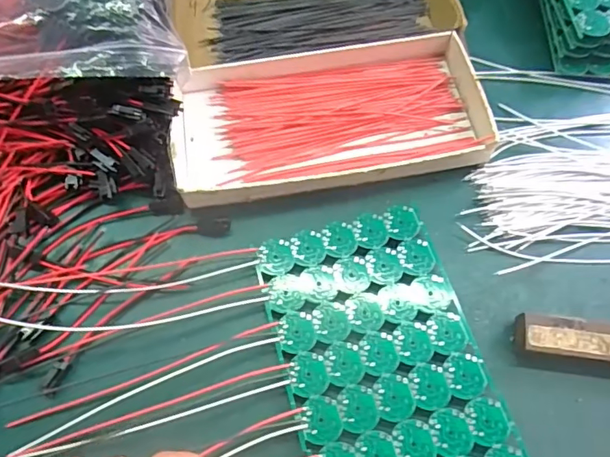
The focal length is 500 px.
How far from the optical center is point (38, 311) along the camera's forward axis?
0.27 m

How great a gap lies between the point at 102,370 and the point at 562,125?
0.31m

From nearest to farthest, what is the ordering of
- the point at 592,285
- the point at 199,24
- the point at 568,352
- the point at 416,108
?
1. the point at 568,352
2. the point at 592,285
3. the point at 416,108
4. the point at 199,24

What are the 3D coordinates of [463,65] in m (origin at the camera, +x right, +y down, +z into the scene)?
(0.101, -0.104, 0.318)

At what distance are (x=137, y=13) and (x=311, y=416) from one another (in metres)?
0.23

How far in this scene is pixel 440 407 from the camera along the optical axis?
0.793 ft

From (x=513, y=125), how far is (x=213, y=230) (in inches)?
7.82

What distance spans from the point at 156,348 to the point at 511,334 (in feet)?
0.62

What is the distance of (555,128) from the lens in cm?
31.3

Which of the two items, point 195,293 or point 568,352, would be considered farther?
point 195,293

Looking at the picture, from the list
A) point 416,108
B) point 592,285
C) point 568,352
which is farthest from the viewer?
point 416,108

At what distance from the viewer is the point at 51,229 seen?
0.29 m

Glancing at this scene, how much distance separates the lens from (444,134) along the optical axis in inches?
12.30

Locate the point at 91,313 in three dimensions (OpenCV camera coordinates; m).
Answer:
(-0.117, 0.047, 0.272)

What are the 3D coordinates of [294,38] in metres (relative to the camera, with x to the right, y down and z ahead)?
(-0.007, -0.130, 0.341)

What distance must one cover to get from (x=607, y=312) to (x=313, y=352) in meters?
0.16

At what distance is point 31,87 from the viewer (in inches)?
11.41

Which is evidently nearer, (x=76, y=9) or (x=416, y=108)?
(x=76, y=9)

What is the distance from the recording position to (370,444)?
0.23 m

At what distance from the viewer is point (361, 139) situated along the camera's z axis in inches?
12.26

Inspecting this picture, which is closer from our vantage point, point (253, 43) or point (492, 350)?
point (492, 350)

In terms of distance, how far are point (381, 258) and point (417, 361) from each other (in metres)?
0.06

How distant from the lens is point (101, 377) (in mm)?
262
